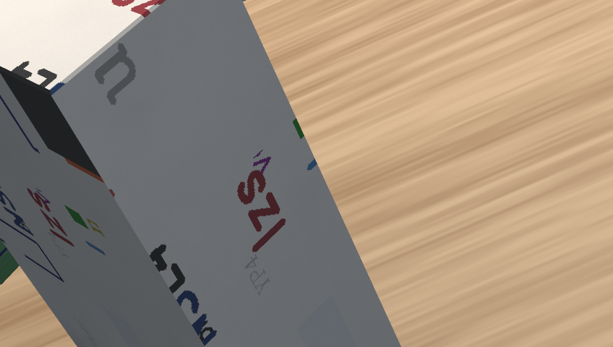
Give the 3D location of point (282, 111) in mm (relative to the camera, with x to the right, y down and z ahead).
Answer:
(-7, -18, 371)

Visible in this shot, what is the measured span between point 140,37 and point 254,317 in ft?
0.34

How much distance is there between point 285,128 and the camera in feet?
1.23

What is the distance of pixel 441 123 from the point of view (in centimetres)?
57.4

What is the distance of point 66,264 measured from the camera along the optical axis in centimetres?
43.9

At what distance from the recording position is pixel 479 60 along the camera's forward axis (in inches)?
23.53

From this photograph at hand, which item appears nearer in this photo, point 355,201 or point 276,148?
point 276,148

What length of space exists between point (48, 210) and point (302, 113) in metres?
0.23

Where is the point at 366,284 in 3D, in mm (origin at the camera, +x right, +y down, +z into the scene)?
(20, 36, 420)

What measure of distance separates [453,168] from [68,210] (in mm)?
213

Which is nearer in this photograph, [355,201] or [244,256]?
[244,256]

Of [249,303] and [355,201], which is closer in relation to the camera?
[249,303]

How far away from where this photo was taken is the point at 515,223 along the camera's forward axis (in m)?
0.51

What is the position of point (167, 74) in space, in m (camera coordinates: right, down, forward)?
(-0.037, -0.026, 0.339)

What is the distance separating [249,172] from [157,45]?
0.05 metres

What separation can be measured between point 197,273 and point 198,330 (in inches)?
0.73

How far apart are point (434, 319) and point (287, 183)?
134 millimetres

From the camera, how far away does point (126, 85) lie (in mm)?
331

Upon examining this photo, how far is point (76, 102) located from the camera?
1.058 feet

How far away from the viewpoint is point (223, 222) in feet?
1.21

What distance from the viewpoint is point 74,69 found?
0.32m
